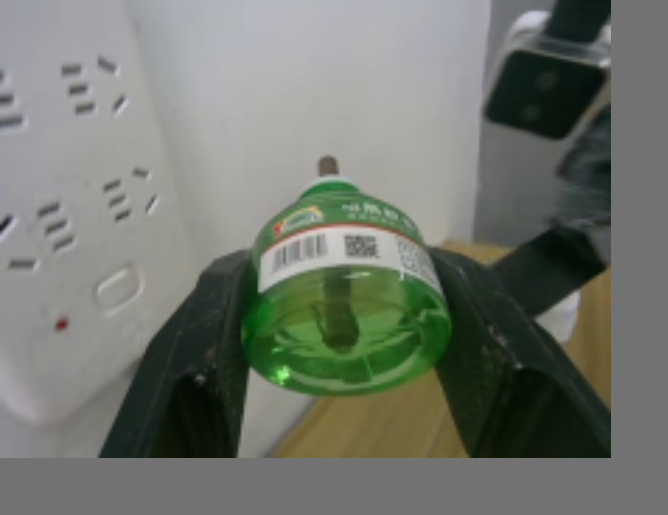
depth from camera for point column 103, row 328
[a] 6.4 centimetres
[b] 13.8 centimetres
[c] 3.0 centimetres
b
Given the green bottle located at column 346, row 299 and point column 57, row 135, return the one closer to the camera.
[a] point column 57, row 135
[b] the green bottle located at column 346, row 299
b
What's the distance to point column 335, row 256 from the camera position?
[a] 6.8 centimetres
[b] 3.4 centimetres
a
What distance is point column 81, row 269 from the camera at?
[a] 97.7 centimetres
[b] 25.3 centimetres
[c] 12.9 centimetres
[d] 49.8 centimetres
c
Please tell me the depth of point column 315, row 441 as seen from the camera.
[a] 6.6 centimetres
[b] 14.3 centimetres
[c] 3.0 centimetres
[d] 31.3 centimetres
d
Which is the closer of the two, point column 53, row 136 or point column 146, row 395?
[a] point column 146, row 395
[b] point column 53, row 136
a
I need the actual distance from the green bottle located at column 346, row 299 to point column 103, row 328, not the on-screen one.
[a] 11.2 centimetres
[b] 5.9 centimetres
a
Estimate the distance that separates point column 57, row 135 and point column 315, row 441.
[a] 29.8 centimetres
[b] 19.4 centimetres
a
